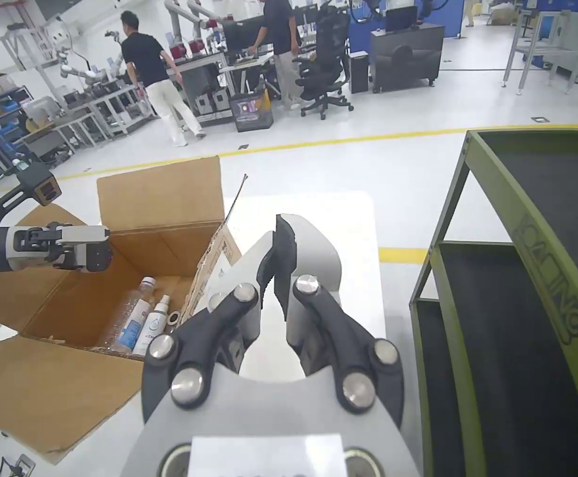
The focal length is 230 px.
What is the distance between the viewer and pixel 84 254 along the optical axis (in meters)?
0.33

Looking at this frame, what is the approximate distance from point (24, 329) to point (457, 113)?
320.8 centimetres

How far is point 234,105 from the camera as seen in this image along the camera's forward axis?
9.533ft

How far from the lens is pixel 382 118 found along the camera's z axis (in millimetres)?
2500

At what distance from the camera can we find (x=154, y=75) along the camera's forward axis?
8.101 feet

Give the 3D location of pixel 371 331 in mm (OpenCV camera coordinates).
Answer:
(135, 158, 383)

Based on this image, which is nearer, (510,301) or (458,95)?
(510,301)

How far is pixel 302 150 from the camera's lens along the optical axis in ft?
7.58

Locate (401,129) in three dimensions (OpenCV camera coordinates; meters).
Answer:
(1.098, -1.071, 2.241)

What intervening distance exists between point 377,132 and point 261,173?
125.6 centimetres

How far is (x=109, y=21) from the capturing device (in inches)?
152.66

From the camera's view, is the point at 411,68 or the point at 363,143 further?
the point at 411,68

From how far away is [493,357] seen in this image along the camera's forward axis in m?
0.47

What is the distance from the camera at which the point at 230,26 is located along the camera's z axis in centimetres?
262.1

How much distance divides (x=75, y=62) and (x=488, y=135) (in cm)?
660.3

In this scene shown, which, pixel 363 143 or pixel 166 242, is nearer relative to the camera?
pixel 166 242

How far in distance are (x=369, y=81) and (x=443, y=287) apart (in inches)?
144.53
